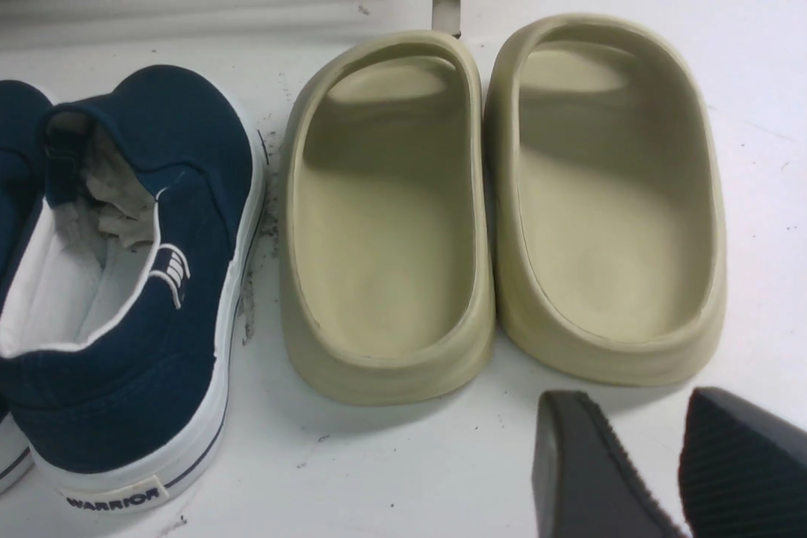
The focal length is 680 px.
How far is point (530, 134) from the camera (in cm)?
34.1
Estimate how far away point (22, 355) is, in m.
0.21
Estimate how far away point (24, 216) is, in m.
0.28
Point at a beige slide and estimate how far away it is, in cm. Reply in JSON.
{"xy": [600, 154], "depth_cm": 33.2}
